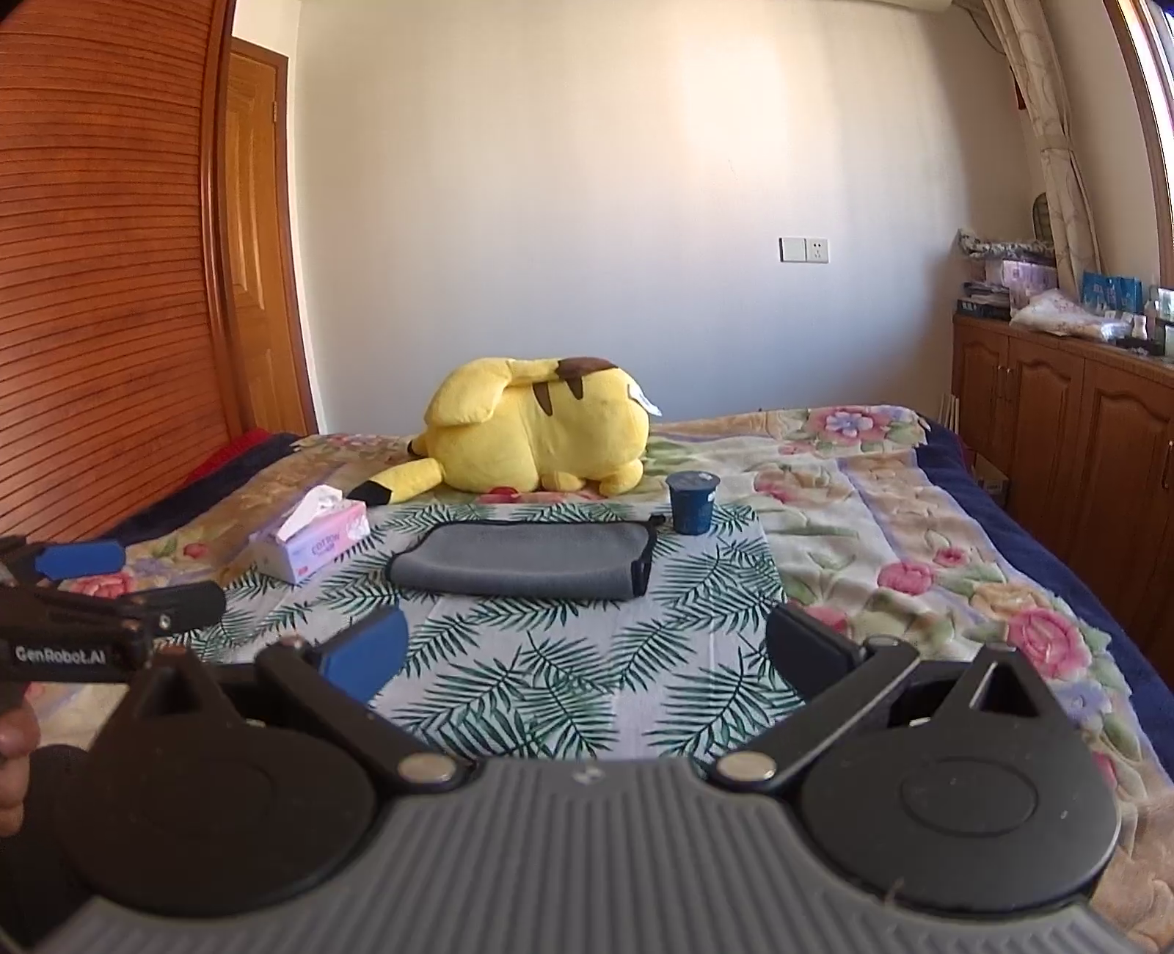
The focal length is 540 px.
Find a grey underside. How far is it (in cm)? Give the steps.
Pixel: (544, 561)
Opposite edges: (393, 561), (633, 561)
Span in the image = 633 − 393 = 240 px
Physical span ≈ 26.9 cm
Depth = focal length × physical span ÷ span in the image = 540 × 26.9 ÷ 240 = 60.5 cm
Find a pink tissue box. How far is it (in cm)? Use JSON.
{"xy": [340, 528], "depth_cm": 65.4}
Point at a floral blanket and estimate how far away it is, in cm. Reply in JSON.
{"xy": [874, 548], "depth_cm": 61.5}
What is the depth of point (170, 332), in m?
0.808
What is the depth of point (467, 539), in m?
0.669
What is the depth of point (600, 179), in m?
1.595
